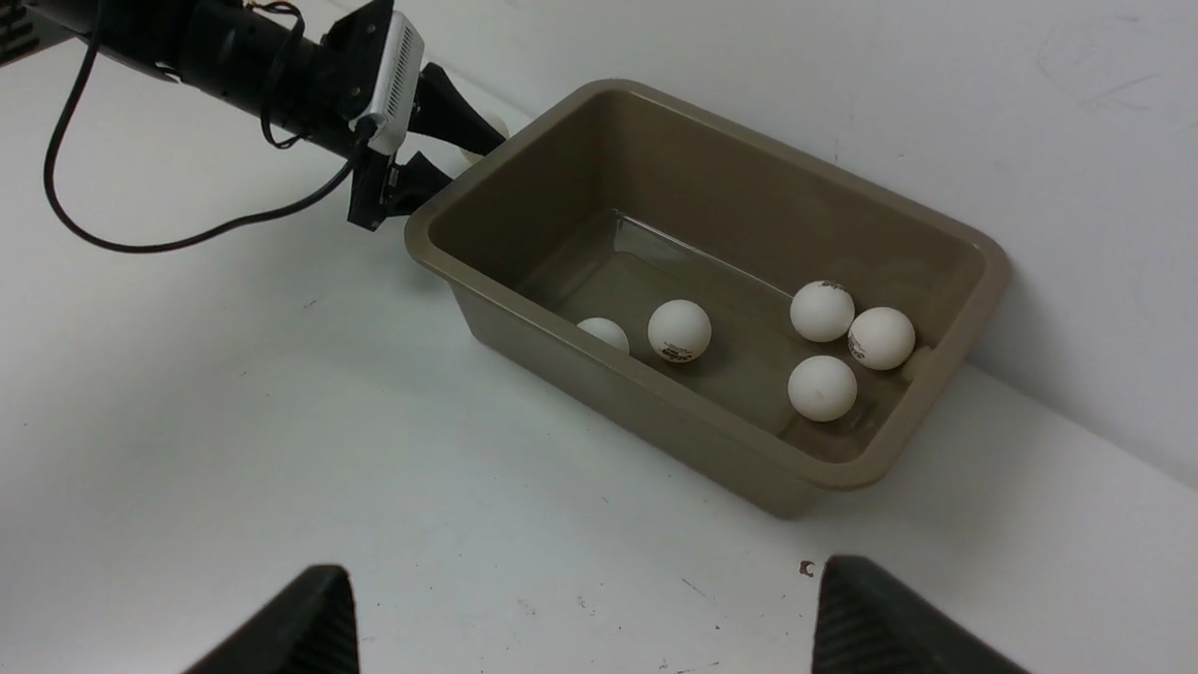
Pushing the plain ball at (820, 302) leftward: does that bring it nearer the image centre?
yes
In the picture, is moving to the plain ball at (820, 302) from the centre a move towards or away from the right edge?
towards
